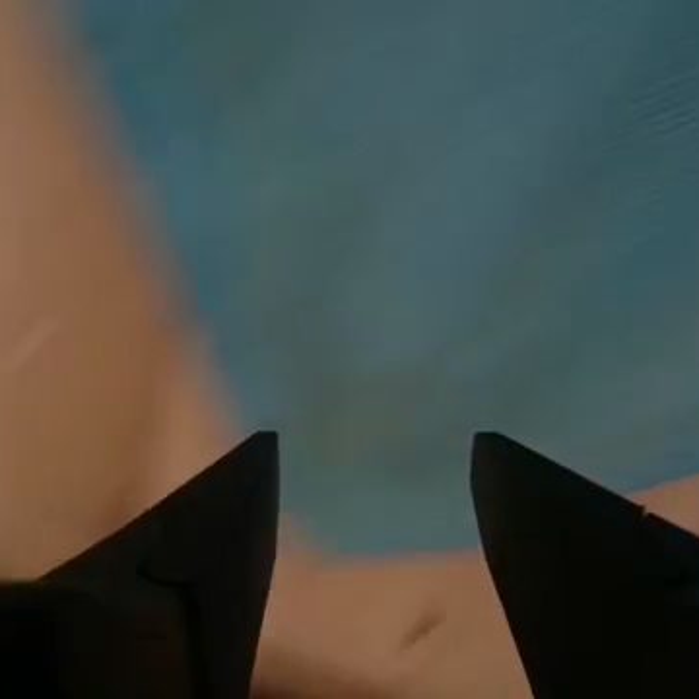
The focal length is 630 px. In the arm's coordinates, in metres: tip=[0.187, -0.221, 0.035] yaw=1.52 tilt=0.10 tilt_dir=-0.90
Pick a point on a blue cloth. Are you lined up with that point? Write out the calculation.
Blue cloth: pixel (552, 220)
Going straight down, the gripper lands at: (384, 369)
Error right in the image ≈ 0.032 m
Error up in the image ≈ 0.036 m
Image right, in the arm's axes = (cos(yaw), sin(yaw)) = (cos(1.52), sin(1.52)) = (0.051, 0.999)
Image up, in the arm's axes = (-sin(yaw), cos(yaw)) = (-0.999, 0.051)
Move = error right × image right + error up × image up = 0.032 × (0.051, 0.999) + 0.036 × (-0.999, 0.051) = (-0.034, 0.034) m
New position = tip + move = (0.187, -0.221) + (-0.034, 0.034) = (0.153, -0.187) m
Distance to move = √((-0.034)² + 0.034²) = 0.048 m
Lined up (within 0.02 m)? 0.048 ≥ 0.02, so no
